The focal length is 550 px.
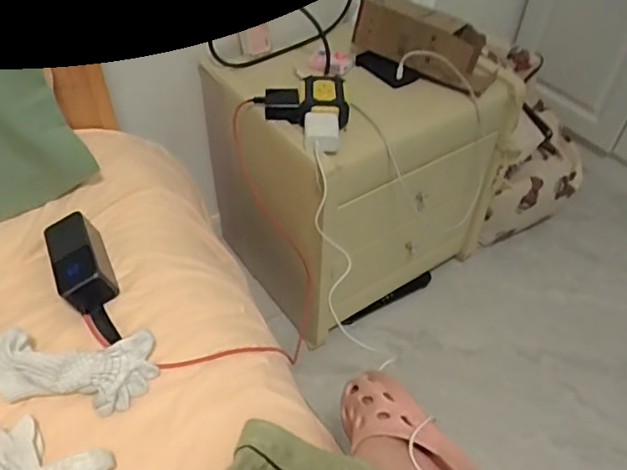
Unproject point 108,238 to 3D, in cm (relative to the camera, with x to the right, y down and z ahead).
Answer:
(-27.7, 0.5, 74.9)

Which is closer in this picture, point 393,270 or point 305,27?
point 305,27

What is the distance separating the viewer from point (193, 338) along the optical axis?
0.650 meters

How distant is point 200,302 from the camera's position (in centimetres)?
68.9

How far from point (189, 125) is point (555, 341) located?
0.944m

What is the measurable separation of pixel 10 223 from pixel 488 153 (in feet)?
2.752

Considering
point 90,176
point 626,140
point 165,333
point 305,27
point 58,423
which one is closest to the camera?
point 58,423

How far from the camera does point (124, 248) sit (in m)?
0.748

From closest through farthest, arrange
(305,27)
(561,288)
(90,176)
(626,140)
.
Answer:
(90,176) < (305,27) < (561,288) < (626,140)

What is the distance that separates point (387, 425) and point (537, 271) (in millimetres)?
868

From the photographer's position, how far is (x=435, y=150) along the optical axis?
1038 millimetres

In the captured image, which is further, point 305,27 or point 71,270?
point 305,27

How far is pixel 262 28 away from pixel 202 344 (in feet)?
2.182

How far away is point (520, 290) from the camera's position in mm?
1327

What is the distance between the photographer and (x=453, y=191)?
1077mm

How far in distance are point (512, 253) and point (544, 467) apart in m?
0.536

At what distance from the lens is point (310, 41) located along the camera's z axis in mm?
1063

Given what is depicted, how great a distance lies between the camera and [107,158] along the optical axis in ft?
2.699

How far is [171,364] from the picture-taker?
2.031ft

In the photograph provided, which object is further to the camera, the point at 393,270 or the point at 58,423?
the point at 393,270

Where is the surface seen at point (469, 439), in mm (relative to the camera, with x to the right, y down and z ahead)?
(318, 416, 1130)

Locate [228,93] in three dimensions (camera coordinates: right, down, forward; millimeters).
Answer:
(-153, -256, 1001)

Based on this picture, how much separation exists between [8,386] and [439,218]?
817 mm
